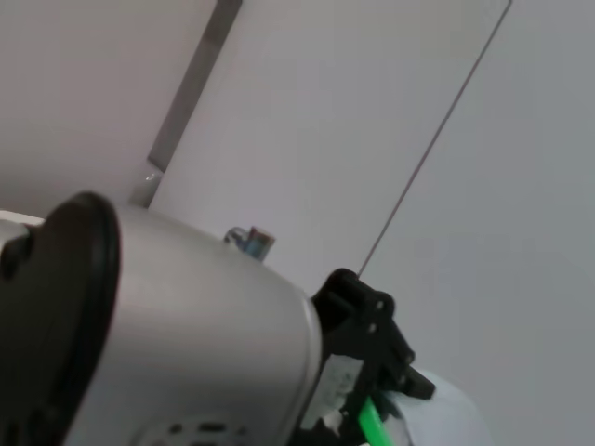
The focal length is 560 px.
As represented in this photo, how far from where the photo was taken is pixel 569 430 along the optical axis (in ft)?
1.40

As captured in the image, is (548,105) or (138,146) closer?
(548,105)

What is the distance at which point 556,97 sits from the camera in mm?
456

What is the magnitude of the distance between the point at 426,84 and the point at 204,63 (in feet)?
1.36

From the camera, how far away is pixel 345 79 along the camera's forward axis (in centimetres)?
62.1

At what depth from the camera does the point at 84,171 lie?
2.665 feet

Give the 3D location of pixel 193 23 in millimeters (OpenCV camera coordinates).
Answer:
(-155, -282, 797)

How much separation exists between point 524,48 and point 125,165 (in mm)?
592

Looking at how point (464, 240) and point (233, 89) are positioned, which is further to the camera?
point (233, 89)

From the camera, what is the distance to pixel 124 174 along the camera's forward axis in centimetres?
86.1

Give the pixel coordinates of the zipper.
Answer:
(372, 425)

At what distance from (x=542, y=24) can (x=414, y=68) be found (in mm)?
123

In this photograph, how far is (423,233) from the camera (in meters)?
0.53

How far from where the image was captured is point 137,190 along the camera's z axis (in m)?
0.90

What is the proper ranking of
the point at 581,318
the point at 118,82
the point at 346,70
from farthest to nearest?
the point at 118,82, the point at 346,70, the point at 581,318

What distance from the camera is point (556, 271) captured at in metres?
0.45

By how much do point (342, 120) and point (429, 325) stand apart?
24.2cm

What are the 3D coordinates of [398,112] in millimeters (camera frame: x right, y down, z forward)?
(94, -111, 563)
